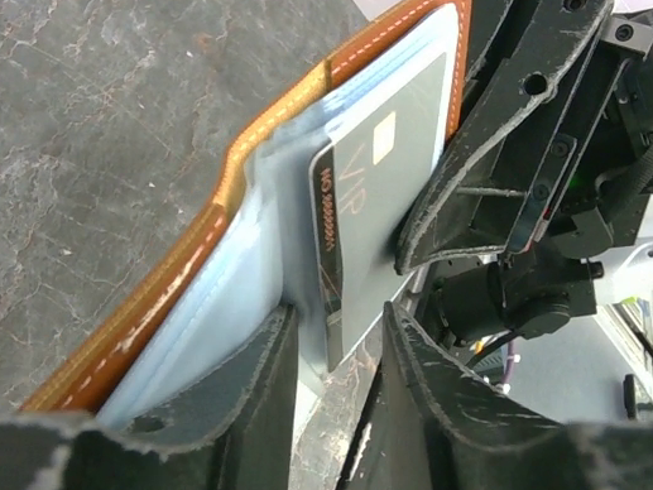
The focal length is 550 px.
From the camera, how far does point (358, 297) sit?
0.154 m

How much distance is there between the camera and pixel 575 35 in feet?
0.592

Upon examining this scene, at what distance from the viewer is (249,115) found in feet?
1.417

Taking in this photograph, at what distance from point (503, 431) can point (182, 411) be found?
0.143ft

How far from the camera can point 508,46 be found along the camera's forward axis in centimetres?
19.1

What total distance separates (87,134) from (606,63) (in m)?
0.278

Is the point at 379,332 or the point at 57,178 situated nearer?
the point at 57,178

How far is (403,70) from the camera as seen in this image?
0.404ft

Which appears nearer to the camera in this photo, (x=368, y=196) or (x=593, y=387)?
(x=368, y=196)

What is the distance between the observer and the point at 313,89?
0.376ft

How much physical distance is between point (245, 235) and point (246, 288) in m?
0.013

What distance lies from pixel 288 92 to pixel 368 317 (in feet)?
0.259

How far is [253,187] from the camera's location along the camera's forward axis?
0.111 meters

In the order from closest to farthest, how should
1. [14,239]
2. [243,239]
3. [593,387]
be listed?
[243,239]
[14,239]
[593,387]

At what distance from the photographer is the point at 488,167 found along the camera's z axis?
0.203 m

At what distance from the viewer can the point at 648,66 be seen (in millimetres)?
245

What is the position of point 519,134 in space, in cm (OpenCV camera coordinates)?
(7.3, -4.2, 20.4)

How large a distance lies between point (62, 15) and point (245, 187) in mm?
308

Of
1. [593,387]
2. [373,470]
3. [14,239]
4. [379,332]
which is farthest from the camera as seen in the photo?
[593,387]

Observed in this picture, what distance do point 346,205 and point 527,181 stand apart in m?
0.108

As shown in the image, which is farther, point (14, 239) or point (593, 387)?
point (593, 387)

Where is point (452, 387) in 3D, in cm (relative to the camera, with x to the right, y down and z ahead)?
(2.0, 2.3, 8.6)

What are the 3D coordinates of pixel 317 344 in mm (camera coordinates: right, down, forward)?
(-2, 27, 150)
